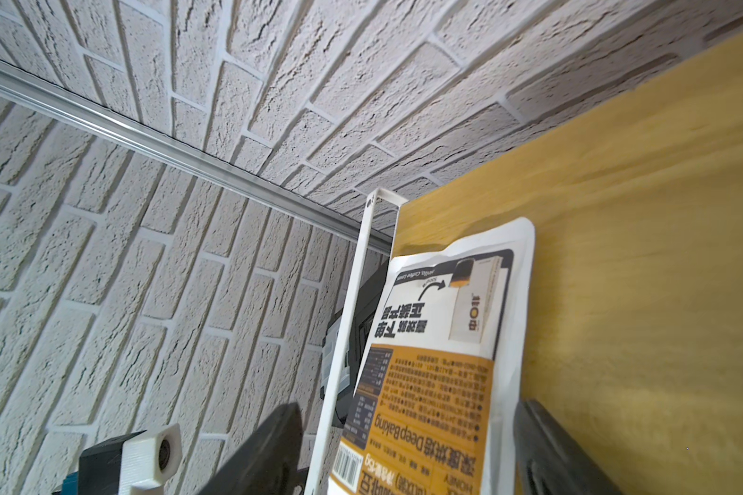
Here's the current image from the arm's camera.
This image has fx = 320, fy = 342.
Input: Left or right of the gripper: the white side rail at <340, 345>?
Output: Left
Input: Robot, how far forward along the approach axis is the white side rail at <340, 345> from your fingertips? A rough figure will do. Write numbers in words.
Output: Seven centimetres
